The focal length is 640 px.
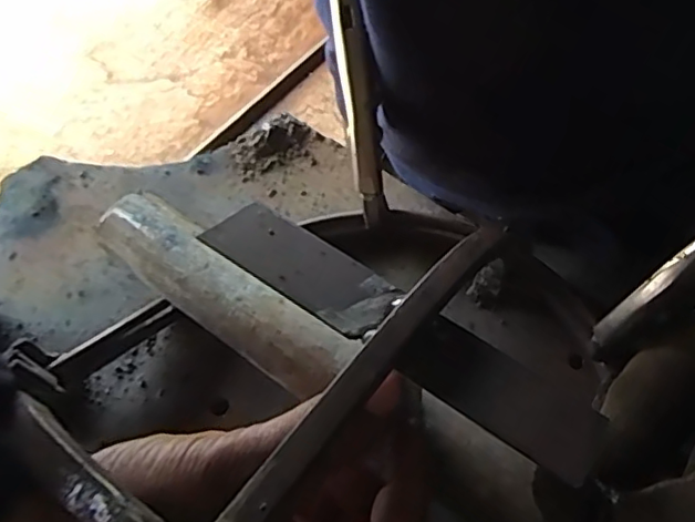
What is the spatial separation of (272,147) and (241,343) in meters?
0.132

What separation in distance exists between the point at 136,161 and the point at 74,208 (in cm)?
117.9

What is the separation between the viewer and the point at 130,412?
0.303 meters

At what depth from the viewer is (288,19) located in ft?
5.536

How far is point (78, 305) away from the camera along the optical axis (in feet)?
1.086

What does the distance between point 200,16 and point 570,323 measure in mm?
1712

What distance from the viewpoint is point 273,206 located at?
0.345 m

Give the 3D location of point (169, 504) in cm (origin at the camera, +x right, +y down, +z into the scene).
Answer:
(-4.3, 6.2, 17.8)

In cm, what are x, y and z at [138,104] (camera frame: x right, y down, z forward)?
(-45.9, -36.3, 158.0)

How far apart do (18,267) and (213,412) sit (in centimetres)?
12.3

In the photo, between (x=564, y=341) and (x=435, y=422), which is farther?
(x=564, y=341)

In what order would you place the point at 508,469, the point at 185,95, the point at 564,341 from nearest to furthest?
the point at 508,469
the point at 564,341
the point at 185,95

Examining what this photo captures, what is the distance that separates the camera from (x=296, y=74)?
1526 mm

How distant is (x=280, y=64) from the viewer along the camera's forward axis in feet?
5.305

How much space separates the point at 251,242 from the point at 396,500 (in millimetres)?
96

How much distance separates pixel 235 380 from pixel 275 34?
1.502m

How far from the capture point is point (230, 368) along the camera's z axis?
0.307 meters

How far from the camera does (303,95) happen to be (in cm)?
152.0

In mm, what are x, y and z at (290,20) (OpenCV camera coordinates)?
(-133, -621, 1683)

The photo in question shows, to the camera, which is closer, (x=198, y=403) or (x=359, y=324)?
(x=359, y=324)

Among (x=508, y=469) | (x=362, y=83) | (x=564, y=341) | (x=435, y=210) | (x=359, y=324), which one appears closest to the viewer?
(x=359, y=324)

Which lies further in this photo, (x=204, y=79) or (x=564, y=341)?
(x=204, y=79)

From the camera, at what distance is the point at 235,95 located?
156.0cm
